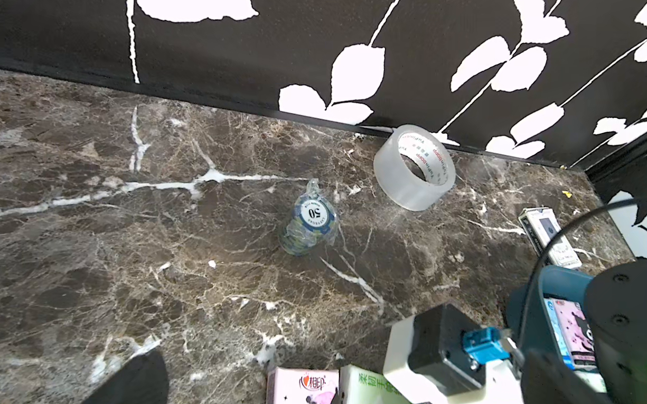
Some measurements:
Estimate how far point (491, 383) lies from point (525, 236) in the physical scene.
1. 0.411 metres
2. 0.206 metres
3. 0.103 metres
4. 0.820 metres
1
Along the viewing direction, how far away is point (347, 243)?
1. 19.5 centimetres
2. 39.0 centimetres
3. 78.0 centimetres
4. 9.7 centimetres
2
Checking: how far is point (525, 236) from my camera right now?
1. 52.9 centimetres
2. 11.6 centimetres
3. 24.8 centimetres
1
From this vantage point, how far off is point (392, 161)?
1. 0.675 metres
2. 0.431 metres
2
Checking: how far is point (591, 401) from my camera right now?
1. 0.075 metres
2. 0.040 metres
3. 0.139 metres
1
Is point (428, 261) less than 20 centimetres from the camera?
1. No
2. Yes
1
